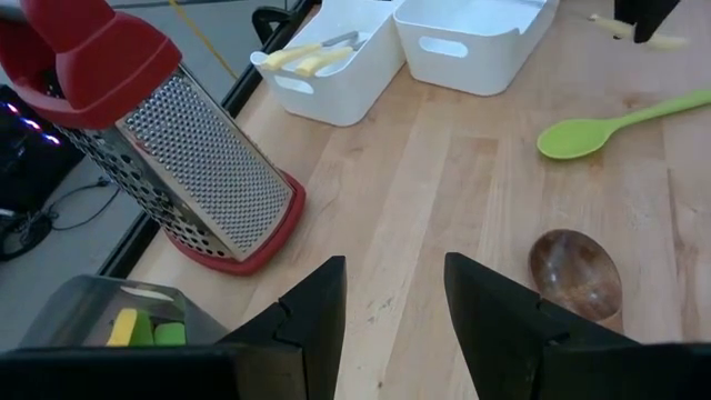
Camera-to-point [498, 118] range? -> Approximately 38.3 cm
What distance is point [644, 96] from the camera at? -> Approximately 35.3 cm
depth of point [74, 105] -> Approximately 20.1 cm
